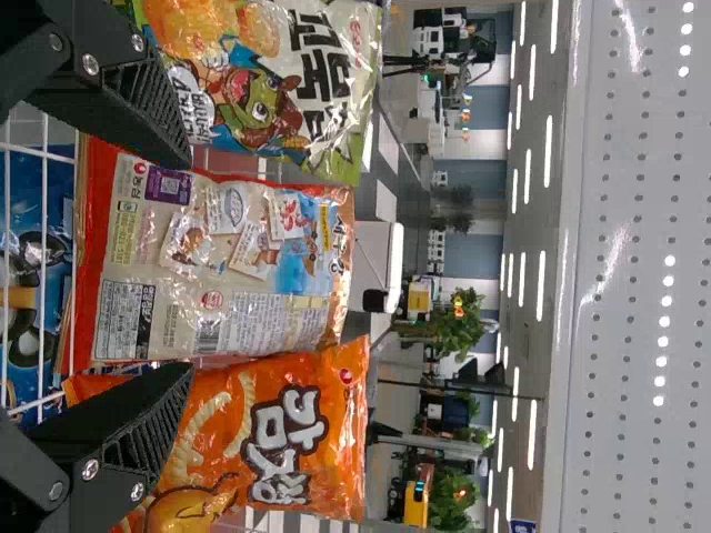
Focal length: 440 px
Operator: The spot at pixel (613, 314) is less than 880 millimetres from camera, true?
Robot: yes
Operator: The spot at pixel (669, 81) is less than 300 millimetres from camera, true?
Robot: no
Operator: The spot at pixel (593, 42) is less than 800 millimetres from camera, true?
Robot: yes
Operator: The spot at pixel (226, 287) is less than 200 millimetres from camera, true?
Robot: no
